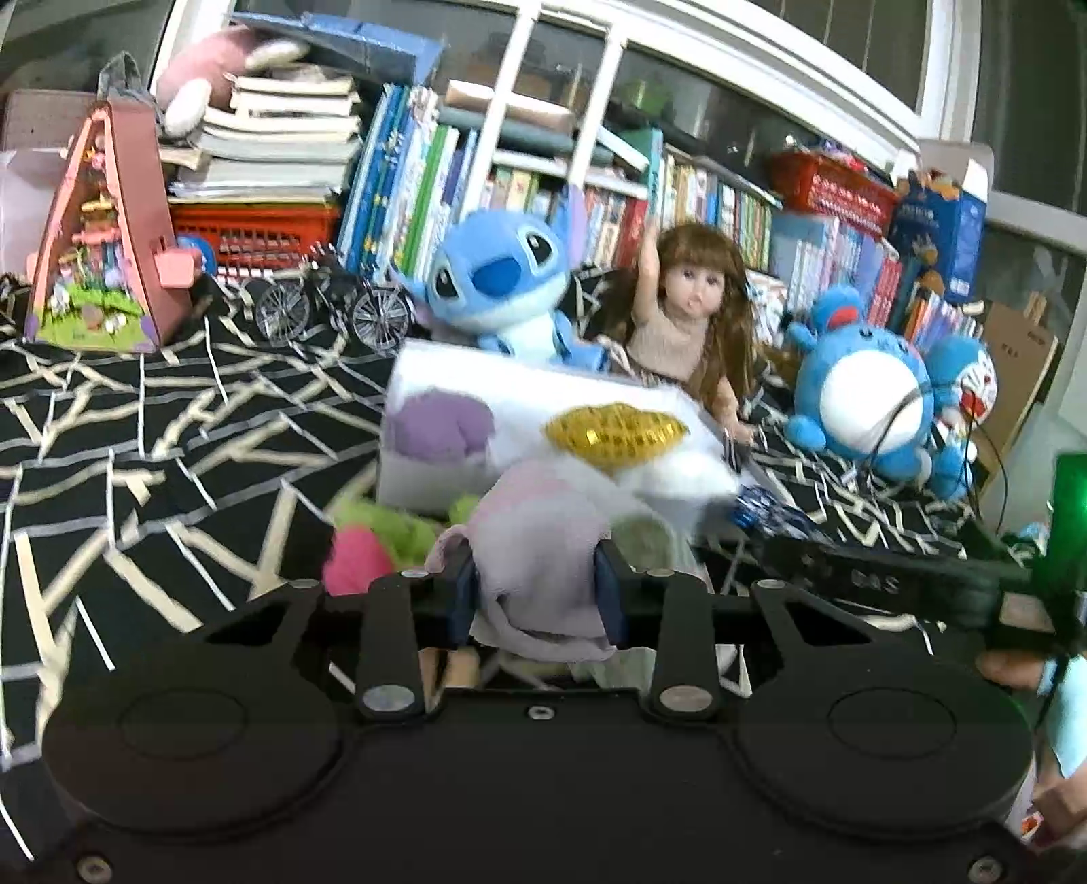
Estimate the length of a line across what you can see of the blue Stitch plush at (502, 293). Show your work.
Real span: about 14.2 cm
Opposite edges: (502, 210), (502, 351)
Span in the image = 351 - 210 = 141 px
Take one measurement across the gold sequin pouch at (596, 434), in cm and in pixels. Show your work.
Real span: about 8.7 cm
Opposite edges: (548, 422), (667, 452)
Span in the image = sqrt((667 - 548)^2 + (452 - 422)^2) = 123 px
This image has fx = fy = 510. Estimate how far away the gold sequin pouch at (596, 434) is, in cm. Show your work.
Distance = focal length * real span / span in the image = 510 * 8.7 / 123 = 36.1 cm
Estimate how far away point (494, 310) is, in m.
0.474
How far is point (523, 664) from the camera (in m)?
0.211
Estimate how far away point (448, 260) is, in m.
0.460
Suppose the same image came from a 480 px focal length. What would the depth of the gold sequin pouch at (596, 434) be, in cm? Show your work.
Distance = focal length * real span / span in the image = 480 * 8.7 / 123 = 34.0 cm
